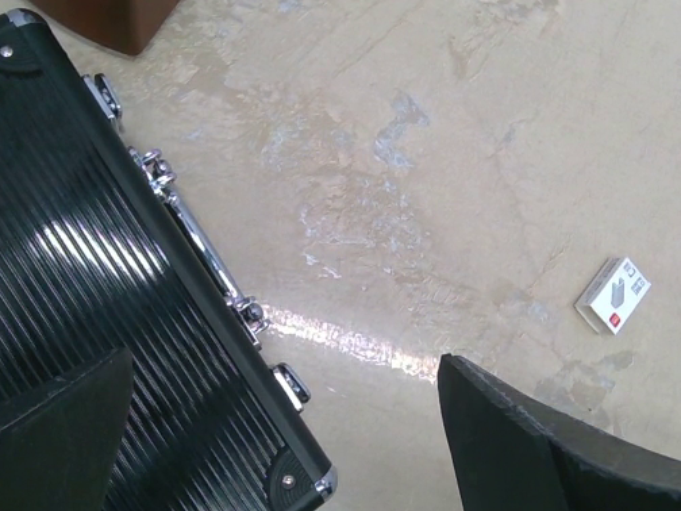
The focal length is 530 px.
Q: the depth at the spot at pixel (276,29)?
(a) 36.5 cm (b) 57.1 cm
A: (a)
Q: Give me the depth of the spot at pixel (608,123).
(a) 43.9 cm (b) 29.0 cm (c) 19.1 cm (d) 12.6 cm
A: (a)
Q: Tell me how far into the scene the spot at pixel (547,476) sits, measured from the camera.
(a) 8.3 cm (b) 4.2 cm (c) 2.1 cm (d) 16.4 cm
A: (a)
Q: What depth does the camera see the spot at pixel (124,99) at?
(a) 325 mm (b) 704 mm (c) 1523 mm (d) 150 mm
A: (a)
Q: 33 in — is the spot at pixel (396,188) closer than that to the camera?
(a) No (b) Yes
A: (b)
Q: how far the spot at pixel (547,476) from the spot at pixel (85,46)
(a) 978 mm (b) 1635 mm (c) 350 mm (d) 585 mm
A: (c)
